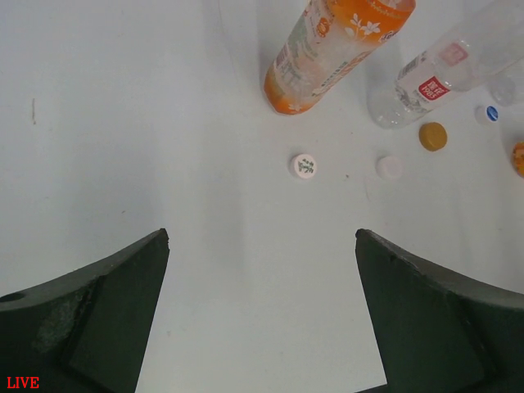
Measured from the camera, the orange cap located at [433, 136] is 0.438 m away.
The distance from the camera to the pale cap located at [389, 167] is 0.408 m.
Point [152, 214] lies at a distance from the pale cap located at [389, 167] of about 0.291 m.
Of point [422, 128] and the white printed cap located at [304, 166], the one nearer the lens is the white printed cap located at [304, 166].
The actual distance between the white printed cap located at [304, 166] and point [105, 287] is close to 0.295 m.
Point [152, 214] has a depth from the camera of 0.313 m.
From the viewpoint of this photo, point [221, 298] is 0.321 m away.
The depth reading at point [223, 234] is 0.332 m.
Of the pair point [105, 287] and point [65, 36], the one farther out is point [65, 36].
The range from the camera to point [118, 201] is 0.305 m.
